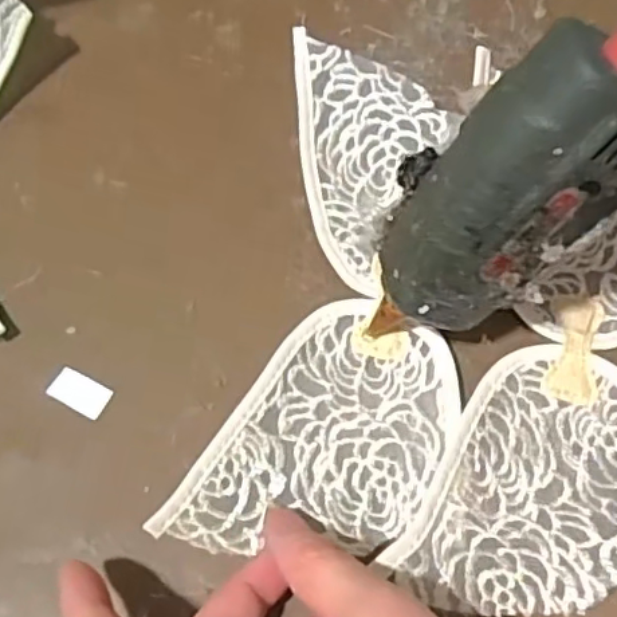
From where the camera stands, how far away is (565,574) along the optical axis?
24.3 centimetres

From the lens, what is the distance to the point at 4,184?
0.329 metres

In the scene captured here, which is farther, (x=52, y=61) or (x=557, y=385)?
(x=52, y=61)

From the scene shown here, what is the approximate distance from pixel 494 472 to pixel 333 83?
0.576 feet

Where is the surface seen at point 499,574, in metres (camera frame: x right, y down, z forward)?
(0.062, 0.086, 0.244)

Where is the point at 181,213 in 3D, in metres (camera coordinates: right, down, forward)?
(-0.053, -0.039, 0.323)

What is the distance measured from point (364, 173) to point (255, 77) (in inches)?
2.89

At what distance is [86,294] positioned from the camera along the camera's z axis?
308mm

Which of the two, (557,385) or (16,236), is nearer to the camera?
(557,385)

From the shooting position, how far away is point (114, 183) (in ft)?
1.080

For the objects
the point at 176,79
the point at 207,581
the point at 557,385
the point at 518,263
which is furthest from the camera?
the point at 176,79

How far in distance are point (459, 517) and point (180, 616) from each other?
99 millimetres

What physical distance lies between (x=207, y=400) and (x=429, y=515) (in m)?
0.093

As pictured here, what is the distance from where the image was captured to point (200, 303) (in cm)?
30.6

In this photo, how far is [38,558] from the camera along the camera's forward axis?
26.6 cm

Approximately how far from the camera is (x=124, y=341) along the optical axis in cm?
29.9

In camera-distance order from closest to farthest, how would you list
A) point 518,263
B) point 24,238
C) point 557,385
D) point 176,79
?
point 518,263 < point 557,385 < point 24,238 < point 176,79

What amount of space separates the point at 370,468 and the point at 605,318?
0.368 feet

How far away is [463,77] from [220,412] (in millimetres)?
191

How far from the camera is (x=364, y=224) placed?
31.8 cm

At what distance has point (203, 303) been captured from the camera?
0.306 metres

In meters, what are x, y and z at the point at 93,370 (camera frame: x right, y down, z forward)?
(-0.081, 0.024, 0.293)

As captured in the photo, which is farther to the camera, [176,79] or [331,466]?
[176,79]
